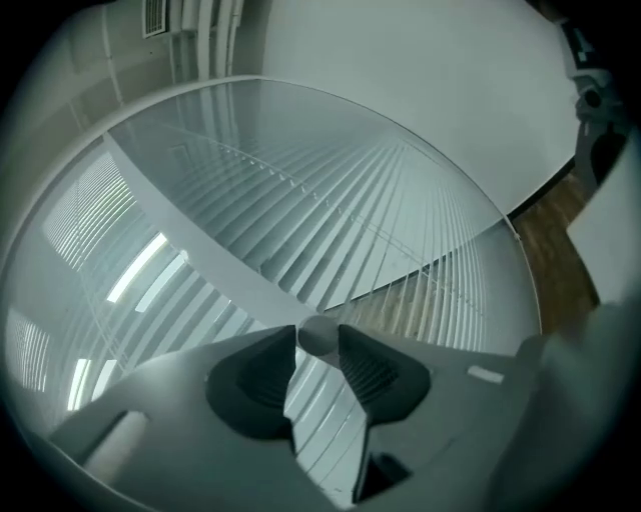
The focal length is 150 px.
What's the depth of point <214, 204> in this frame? 16.9 cm
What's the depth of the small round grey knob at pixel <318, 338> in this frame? 10.0 cm
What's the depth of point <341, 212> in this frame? 22.5 cm
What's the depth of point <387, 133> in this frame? 47.5 cm
